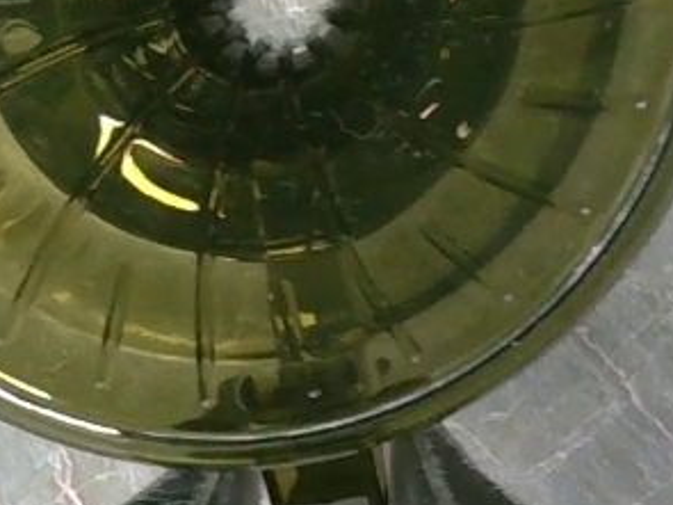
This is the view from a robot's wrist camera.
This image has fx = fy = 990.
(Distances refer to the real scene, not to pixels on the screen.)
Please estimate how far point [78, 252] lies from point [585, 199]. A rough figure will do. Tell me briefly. Point [78, 252] and point [585, 199] are 7 centimeters apart.
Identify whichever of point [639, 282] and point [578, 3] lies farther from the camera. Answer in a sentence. Given point [639, 282] and point [578, 3], the farther one from the lens is point [639, 282].
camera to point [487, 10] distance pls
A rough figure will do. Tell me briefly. Looking through the camera, point [487, 10] is about 14 centimeters away.
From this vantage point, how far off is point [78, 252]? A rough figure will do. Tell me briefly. Judging by eye, point [78, 252] is 13 centimeters from the camera.
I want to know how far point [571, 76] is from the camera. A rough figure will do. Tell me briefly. The distance from the camera to point [571, 76] is 13 centimeters.
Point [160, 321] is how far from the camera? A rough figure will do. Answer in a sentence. Relative to the camera, point [160, 321] sits at a depth of 13 centimeters.
